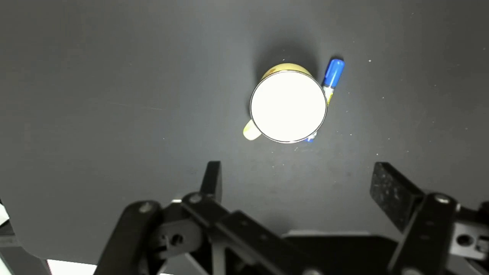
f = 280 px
Width-wise, the mug comes in at 3.8 inches.
